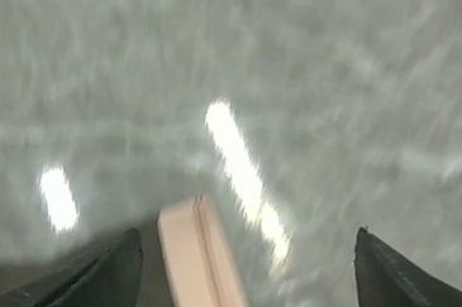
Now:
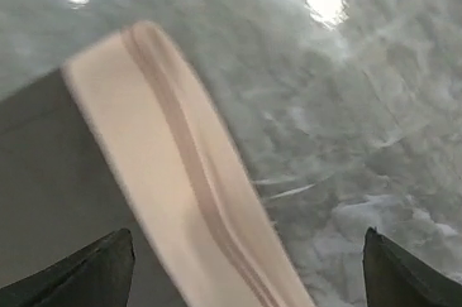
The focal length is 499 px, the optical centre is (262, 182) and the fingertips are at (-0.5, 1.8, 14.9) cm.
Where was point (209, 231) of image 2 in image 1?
out of view
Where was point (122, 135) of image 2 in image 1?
[179, 260]
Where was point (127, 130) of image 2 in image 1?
[182, 257]
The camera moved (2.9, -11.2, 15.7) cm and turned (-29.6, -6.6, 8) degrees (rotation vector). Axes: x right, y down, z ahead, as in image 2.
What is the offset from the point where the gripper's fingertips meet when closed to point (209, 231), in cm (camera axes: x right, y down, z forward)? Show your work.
Match in image 1: out of view, so can't triangulate
Estimated depth ≈ 19.9 cm
Right of the camera = (x - centre x) · depth / focal length = (209 - 262) · 19.9 / 499 = -2.1 cm
Down from the camera = (y - centre y) · depth / focal length = (231 - 182) · 19.9 / 499 = 2.0 cm
Offset = (right, down, depth) - fingertips = (-2.1, 2.0, 19.9) - (-0.5, 1.8, 14.9) = (-1.6, 0.2, 5.0) cm
Between the fingers? no
